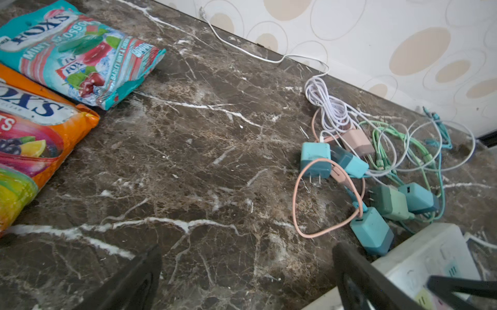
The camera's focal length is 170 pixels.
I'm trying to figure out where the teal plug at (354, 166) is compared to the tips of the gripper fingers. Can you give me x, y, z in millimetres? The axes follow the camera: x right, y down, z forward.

(165, -35, 168)

